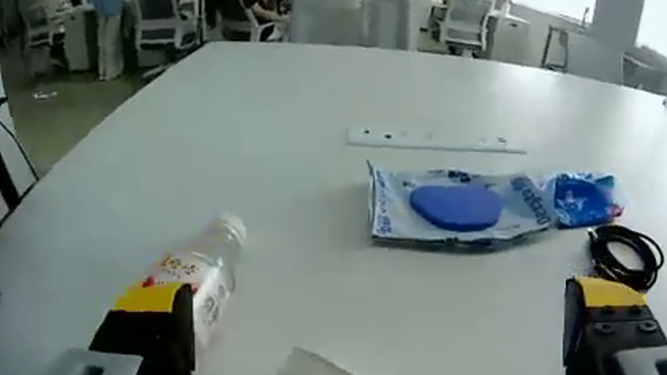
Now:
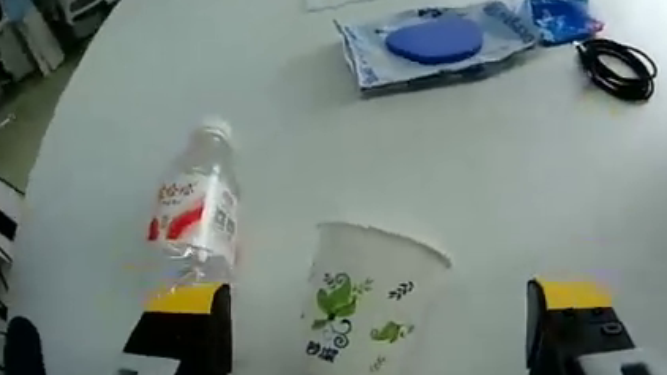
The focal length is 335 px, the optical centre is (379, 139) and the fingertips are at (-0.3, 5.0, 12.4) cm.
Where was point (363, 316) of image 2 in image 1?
out of view
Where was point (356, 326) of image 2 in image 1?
out of view
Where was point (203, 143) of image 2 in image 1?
[216, 235]
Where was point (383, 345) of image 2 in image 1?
out of view
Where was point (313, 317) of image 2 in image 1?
out of view
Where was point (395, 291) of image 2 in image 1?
out of view
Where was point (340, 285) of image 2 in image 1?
out of view
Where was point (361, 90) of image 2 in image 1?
[372, 237]
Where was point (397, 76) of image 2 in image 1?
[409, 233]
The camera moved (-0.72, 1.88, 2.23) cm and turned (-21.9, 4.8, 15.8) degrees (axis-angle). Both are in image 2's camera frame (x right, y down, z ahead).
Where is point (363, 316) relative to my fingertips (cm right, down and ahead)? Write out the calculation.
In image 1: out of view, so can't triangulate
Estimated depth ≈ 13.4 cm
Right of the camera ≈ -0.7 cm
Down from the camera ≈ 7.9 cm
From the fingertips = (right, down, depth) - fingertips = (-0.7, 7.9, 13.4) - (-0.3, 5.0, 12.4) = (-0.4, 2.9, 1.0) cm
If I closed now, would that point be between the fingertips? no
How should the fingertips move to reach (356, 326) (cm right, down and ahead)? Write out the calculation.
In image 1: out of view, so can't triangulate
Estimated depth ≈ 13.1 cm
Right of the camera ≈ -1.0 cm
Down from the camera ≈ 8.3 cm
From the fingertips = (right, down, depth) - fingertips = (-1.0, 8.3, 13.1) - (-0.3, 5.0, 12.4) = (-0.7, 3.3, 0.7) cm
If I closed now, would that point be between the fingertips? no
